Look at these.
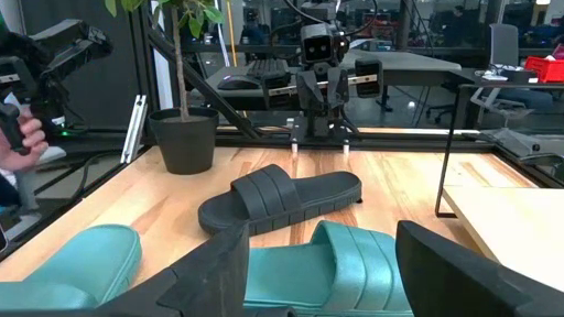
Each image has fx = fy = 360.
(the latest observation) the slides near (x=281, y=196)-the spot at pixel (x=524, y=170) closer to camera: the slides near (x=281, y=196)
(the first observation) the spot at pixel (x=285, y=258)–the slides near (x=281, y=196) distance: 12 centimetres
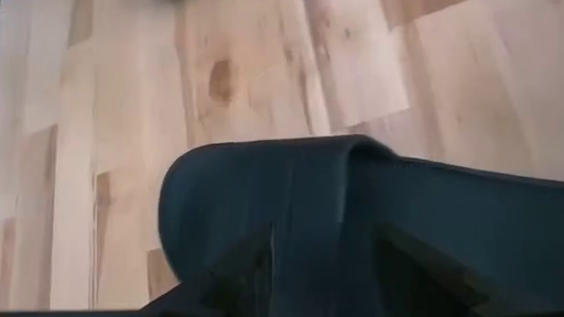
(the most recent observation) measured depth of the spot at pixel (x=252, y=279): 7 centimetres
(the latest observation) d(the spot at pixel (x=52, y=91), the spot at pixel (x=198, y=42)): 15 centimetres
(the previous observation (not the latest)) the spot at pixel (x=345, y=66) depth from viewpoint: 56 centimetres
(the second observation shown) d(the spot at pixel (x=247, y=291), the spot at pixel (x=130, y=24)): 29 centimetres
